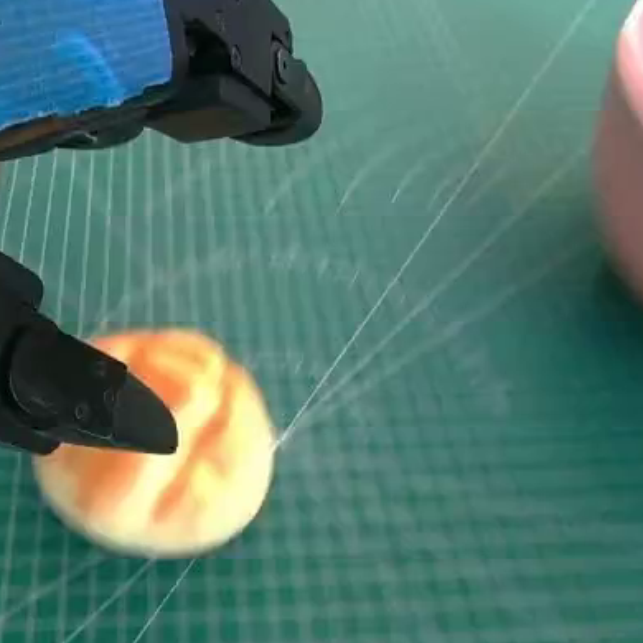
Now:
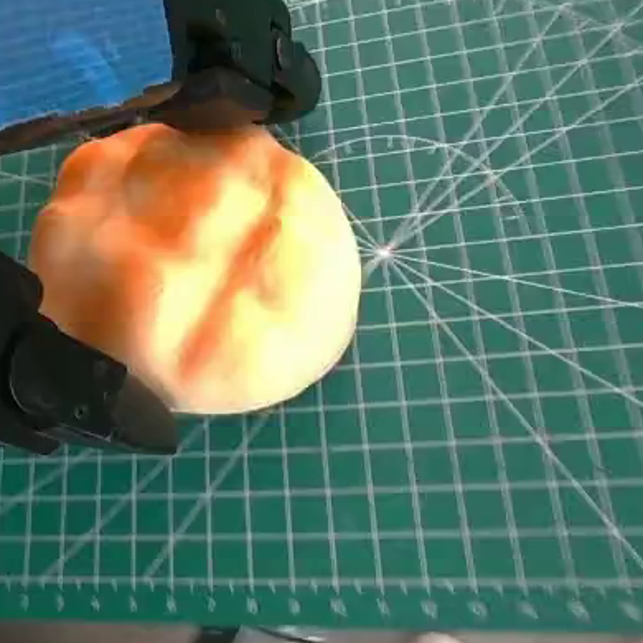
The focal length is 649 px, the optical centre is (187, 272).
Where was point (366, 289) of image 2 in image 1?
[276, 475]
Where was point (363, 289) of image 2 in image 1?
[274, 475]
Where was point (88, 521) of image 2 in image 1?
out of view
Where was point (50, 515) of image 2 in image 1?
[17, 640]
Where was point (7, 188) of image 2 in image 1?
out of view
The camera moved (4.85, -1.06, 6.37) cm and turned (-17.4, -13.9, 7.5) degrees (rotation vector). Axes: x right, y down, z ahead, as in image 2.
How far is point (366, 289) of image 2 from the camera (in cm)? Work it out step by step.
Match in image 1: (276, 475)
Lens distortion: small
With the camera's turn undone = (276, 475) rotated by (17.4, 13.9, -7.5) degrees = (452, 254)
Shift in x = 452 - 366 = 86 px
Pixels from centre = 452 - 187 = 265 px
Depth = (focal length × move right - pixels from centre × move ahead) / shift = (649 × 4.85 - 265 × 6.37) / 86 = (3147.65 - 1688.05) / 86 = 1459.6 / 86 = 17.0 cm
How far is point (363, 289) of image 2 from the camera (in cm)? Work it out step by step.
Match in image 1: (274, 475)
Lens distortion: small
With the camera's turn undone = (274, 475) rotated by (17.4, 13.9, -7.5) degrees = (450, 254)
Shift in x = 450 - 363 = 87 px
Pixels from centre = 450 - 187 = 263 px
Depth = (focal length × move right - pixels from centre × move ahead) / shift = (649 × 4.85 - 263 × 6.37) / 87 = (3147.65 - 1675.31) / 87 = 1472.34 / 87 = 16.9 cm
